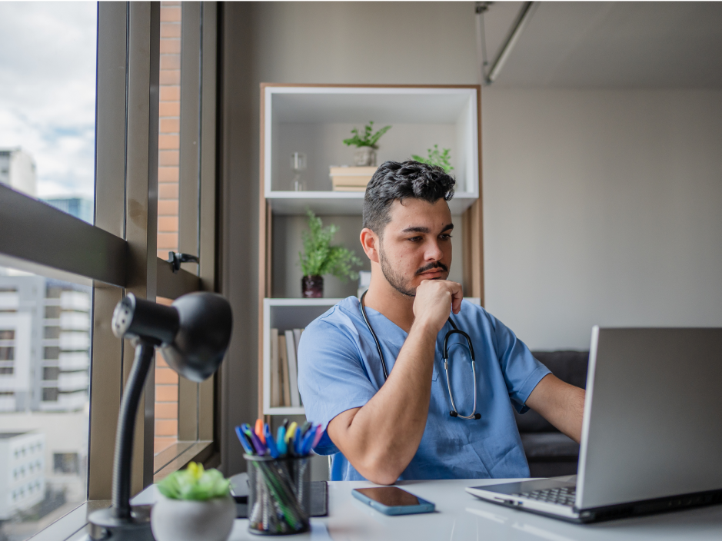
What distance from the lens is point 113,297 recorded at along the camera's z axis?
1.46 metres

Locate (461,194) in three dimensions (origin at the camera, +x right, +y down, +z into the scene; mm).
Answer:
(429, -325, 2444)

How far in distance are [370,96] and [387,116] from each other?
0.26 metres

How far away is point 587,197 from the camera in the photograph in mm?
3384

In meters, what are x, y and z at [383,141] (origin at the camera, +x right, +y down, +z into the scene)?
(0.11, -0.66, 2.92)

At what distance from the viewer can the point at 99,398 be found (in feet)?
4.76

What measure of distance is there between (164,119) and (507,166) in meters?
1.98

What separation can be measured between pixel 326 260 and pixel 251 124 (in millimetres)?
853

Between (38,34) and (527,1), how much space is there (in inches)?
87.9

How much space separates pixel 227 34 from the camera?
285cm

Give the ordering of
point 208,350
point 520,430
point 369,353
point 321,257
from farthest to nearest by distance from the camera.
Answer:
point 520,430
point 321,257
point 369,353
point 208,350

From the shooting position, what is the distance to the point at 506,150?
340 centimetres

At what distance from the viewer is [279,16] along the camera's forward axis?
9.82ft

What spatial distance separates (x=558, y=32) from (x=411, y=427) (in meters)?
2.51

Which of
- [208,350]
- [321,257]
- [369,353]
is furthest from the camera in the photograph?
[321,257]

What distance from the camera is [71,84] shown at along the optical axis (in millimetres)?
1352

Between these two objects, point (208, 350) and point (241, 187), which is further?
point (241, 187)

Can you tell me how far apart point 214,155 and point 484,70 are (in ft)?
5.26

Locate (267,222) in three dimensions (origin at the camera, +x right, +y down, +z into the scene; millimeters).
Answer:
(-406, -210, 2538)

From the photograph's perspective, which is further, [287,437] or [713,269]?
[713,269]

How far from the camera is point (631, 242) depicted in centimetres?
338

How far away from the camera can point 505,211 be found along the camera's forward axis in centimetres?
337

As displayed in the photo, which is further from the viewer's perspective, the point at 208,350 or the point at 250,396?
the point at 250,396
